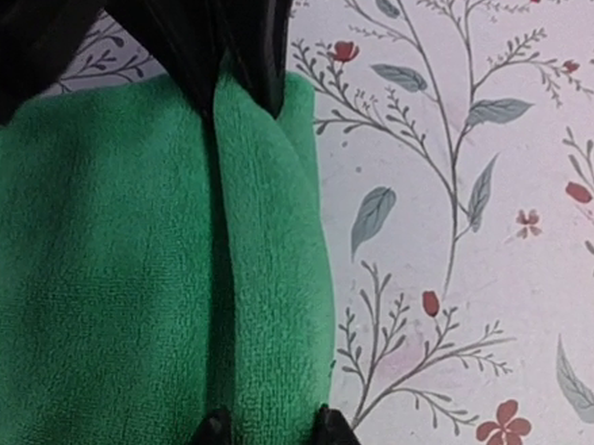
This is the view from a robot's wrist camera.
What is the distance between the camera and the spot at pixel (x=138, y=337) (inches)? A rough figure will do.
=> Close to 5 in.
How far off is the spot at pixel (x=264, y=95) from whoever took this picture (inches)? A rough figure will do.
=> The camera is 6 in from the spot at pixel (x=264, y=95).
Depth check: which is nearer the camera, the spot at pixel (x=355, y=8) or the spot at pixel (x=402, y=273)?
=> Closer: the spot at pixel (x=402, y=273)
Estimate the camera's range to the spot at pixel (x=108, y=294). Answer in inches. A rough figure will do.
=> It's roughly 5 in from the lens.
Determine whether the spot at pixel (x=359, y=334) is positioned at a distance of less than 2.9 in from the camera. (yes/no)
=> No
